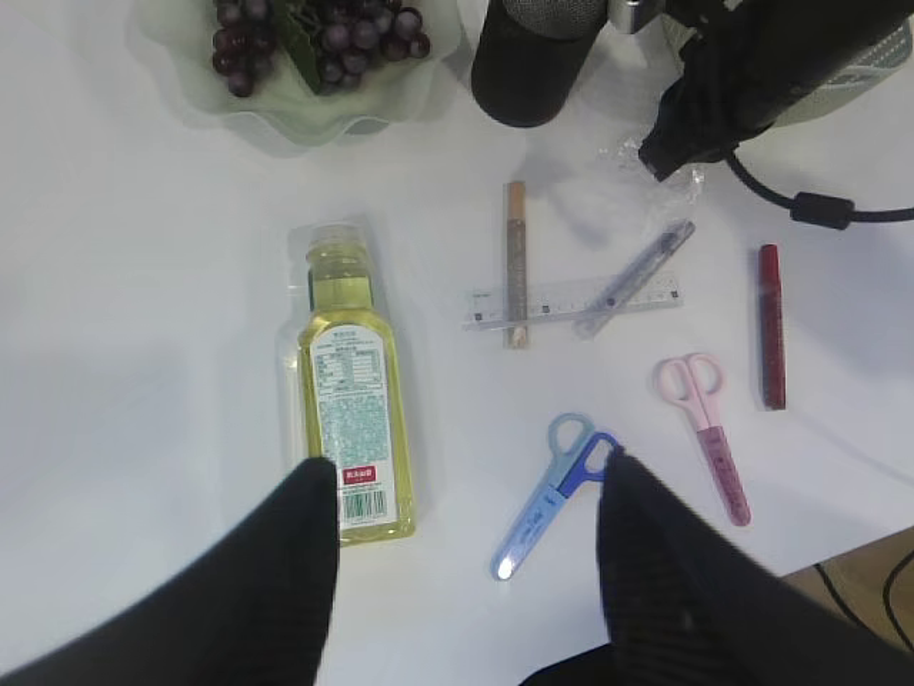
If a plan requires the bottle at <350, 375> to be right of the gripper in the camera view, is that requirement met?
no
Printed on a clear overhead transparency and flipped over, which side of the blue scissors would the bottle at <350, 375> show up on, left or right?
right
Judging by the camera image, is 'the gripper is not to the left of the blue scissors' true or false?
false
